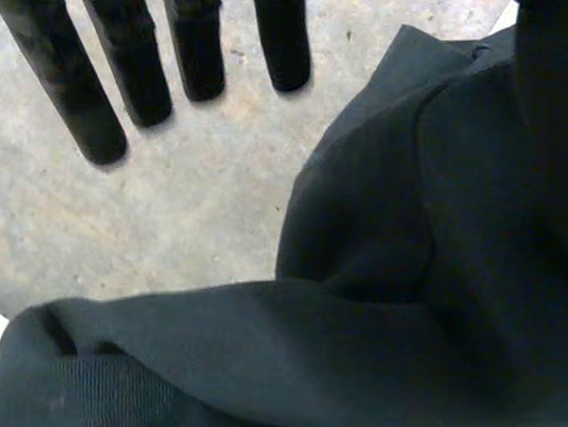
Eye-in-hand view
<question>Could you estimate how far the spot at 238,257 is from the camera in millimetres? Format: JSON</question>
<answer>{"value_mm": 439}</answer>
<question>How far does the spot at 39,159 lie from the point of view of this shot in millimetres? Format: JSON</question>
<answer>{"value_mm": 424}</answer>
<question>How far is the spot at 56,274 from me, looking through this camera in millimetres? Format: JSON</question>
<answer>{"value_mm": 428}</answer>
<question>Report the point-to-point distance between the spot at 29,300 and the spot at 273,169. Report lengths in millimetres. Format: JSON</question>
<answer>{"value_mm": 234}</answer>
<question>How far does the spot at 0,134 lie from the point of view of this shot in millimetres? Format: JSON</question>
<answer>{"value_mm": 421}</answer>
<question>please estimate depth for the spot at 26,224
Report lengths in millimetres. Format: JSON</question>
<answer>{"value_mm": 425}</answer>
